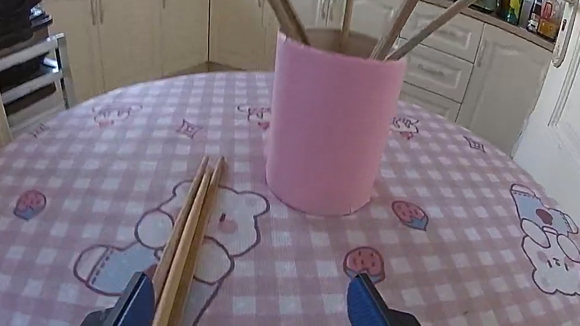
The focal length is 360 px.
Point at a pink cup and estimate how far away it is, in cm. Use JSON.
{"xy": [335, 103], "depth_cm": 18.5}
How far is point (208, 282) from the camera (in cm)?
18.6
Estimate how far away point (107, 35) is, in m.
1.538
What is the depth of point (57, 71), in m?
0.799
